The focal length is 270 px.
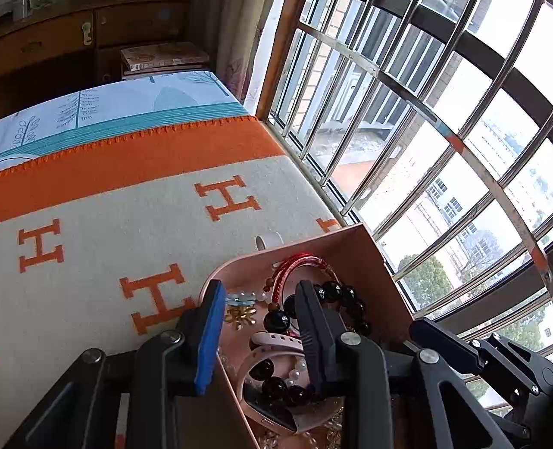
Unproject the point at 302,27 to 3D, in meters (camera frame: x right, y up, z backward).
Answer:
(0.090, 0.587, -0.630)

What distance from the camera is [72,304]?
0.14m

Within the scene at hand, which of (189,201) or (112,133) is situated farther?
(112,133)

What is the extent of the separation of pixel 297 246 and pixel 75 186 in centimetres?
20.4

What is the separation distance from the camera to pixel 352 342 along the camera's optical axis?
0.249ft

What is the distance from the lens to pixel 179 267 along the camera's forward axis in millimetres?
183

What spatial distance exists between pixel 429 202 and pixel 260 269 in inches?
19.10

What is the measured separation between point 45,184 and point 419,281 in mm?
719

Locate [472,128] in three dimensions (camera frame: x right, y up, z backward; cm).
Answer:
(36.7, 17.3, -36.7)

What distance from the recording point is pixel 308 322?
9.1cm

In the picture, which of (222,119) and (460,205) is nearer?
(222,119)

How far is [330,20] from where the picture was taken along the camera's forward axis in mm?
554

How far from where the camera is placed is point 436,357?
0.07m

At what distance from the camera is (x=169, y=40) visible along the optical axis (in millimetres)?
737

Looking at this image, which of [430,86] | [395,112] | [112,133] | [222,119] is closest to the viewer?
[112,133]

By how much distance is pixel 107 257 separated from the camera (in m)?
0.17

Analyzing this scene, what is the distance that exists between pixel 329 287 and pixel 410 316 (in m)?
0.06

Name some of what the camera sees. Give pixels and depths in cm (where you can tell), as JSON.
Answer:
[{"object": "white ring", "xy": [269, 241]}, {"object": "blue flower brooch", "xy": [241, 299]}, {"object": "barred window", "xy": [452, 102]}, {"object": "red cord bracelet", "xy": [297, 263]}, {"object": "pink tray", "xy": [376, 274], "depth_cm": 18.1}, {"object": "blanket", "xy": [85, 240], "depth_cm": 16.9}]
